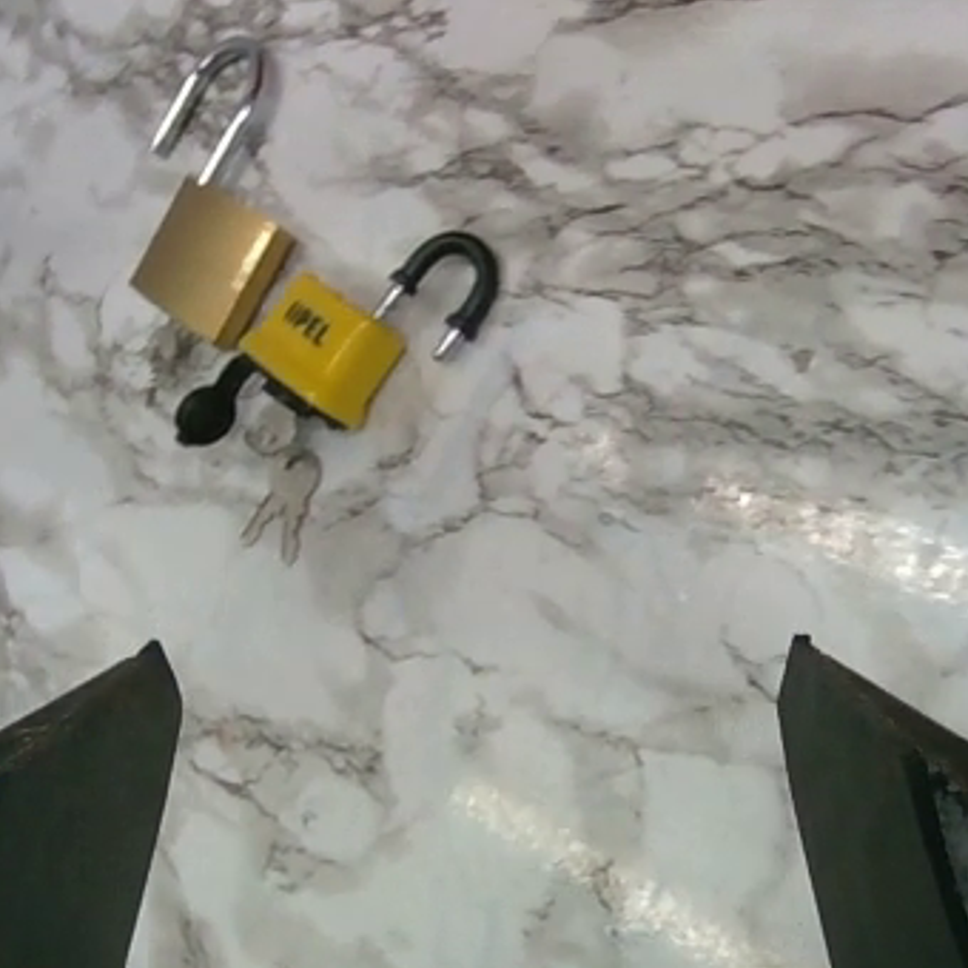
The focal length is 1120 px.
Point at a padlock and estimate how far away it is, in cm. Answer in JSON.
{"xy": [325, 354], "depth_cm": 36.0}
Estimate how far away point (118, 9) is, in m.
0.519
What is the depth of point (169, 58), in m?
0.488
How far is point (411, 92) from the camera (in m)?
0.402
